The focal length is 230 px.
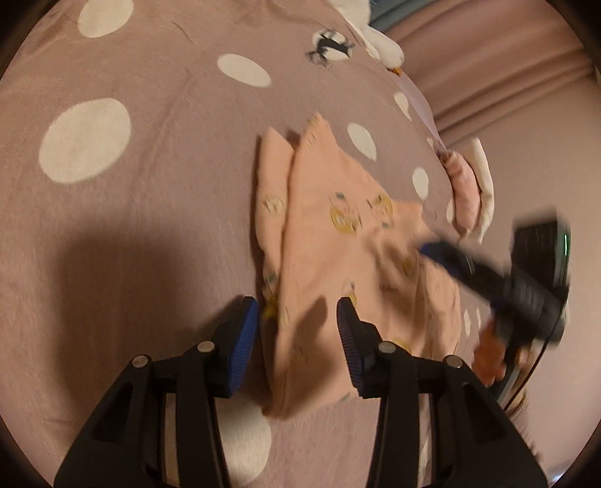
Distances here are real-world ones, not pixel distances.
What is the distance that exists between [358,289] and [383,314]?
0.040 metres

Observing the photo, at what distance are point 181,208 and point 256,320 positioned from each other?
0.065m

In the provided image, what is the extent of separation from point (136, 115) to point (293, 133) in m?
0.131

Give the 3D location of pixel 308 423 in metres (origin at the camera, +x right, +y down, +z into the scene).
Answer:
(0.004, 0.096, 0.099)

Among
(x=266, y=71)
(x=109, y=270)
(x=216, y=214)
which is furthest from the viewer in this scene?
(x=266, y=71)

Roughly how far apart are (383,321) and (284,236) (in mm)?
112

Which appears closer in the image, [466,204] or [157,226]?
[157,226]

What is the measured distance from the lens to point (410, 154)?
14.54 inches

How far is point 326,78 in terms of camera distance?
0.251 metres

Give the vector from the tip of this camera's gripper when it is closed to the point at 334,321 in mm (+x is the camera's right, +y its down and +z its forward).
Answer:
(21, 10, 2)

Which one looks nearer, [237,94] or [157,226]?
[157,226]

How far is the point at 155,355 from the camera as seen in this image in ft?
0.236

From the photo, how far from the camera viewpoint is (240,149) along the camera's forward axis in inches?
5.48

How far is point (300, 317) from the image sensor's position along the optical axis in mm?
119

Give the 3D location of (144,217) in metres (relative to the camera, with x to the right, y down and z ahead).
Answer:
(-0.071, -0.013, 0.088)

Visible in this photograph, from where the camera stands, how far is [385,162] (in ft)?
1.020

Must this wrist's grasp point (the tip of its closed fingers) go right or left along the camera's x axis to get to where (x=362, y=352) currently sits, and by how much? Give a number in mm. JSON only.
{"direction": "right", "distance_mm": 23}

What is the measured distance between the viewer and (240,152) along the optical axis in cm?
13.8

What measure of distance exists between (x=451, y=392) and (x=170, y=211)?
5.32 inches

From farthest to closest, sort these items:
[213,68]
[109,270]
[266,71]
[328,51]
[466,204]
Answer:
1. [466,204]
2. [328,51]
3. [266,71]
4. [213,68]
5. [109,270]

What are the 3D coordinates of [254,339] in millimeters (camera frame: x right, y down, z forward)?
(-22, 45, 105)

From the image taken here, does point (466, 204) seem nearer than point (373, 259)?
No

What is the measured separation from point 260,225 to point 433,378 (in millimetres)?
109

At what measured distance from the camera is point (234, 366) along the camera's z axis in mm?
71

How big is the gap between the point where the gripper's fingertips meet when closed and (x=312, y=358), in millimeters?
31

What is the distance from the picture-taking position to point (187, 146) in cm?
11.4

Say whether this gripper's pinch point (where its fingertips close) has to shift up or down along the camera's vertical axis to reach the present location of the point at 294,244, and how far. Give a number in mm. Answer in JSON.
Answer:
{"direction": "up", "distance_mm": 36}
